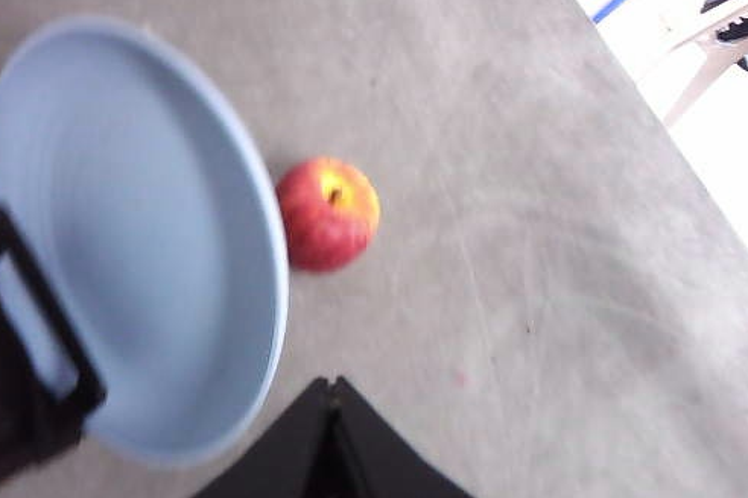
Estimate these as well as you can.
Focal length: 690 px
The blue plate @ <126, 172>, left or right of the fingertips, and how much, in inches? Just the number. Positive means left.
3.9
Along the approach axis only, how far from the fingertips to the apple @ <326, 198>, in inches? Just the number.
12.7
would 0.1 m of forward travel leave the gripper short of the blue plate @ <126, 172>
Yes.
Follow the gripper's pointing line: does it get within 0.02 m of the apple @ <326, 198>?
No.
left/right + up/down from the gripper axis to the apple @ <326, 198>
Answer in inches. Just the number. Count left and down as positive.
0.1, 1.8
